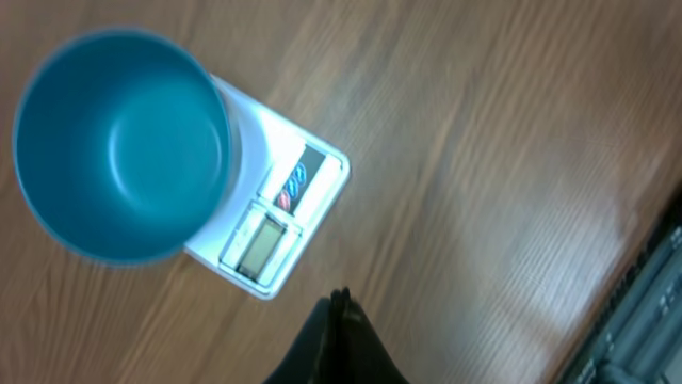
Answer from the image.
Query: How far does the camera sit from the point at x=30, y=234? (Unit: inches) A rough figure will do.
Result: Looks like 14 in.
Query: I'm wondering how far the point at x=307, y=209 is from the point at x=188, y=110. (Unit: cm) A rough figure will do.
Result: Straight line: 14 cm.
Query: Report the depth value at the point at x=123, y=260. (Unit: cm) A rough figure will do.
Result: It's roughly 25 cm from the lens.
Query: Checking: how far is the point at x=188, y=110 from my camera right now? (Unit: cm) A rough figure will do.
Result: I'd say 30 cm.
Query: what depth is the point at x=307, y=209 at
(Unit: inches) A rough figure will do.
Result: It's 13 in away.
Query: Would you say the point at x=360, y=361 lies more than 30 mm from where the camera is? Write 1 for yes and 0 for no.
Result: 1
